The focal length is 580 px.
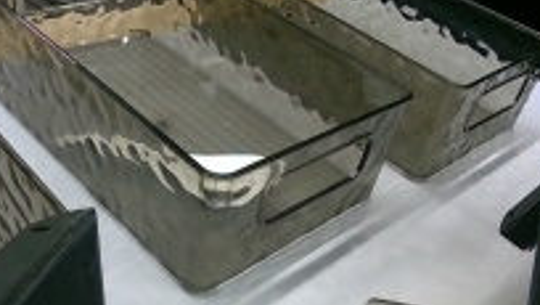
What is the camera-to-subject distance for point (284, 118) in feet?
1.354

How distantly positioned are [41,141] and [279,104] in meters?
0.160

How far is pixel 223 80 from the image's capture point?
0.448 meters

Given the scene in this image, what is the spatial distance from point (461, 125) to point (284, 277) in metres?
0.173

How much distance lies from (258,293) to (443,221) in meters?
0.144

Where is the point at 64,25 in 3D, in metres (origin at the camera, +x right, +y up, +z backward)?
(-0.156, 0.096, -0.447)

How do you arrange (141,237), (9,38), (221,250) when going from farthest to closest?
1. (9,38)
2. (141,237)
3. (221,250)

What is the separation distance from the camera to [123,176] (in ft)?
0.951

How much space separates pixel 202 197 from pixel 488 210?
0.227 m

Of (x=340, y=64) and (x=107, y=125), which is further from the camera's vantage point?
(x=340, y=64)

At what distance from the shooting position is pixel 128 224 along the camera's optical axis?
0.303 metres

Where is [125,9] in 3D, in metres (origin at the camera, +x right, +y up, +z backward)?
(-0.117, 0.115, -0.476)

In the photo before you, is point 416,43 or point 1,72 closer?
point 1,72

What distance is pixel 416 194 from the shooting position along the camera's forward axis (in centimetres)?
38.5

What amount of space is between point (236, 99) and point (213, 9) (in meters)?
0.068

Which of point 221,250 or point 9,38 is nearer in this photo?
point 221,250

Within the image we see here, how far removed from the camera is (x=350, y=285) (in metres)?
0.305

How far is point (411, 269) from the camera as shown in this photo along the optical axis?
32.4 centimetres

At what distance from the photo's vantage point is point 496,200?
1.301 feet

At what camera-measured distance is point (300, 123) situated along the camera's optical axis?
403 mm

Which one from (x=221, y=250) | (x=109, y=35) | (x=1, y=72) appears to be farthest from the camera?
(x=109, y=35)

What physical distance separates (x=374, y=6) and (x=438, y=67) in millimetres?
88

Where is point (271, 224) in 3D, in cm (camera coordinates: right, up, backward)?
(0.1, -3.6, -28.9)
